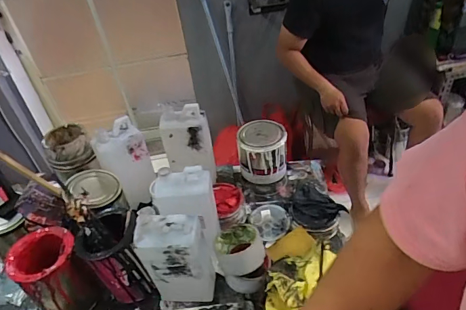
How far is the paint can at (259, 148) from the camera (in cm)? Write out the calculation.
Edge pixels: (261, 119), (261, 184)
Physical size: about 14.7 cm
Size in the image = 184 - 119 = 65 px
Focal length: about 380 px
Depth = focal length * physical size / size in the image = 380 * 14.7 / 65 = 85.9 cm
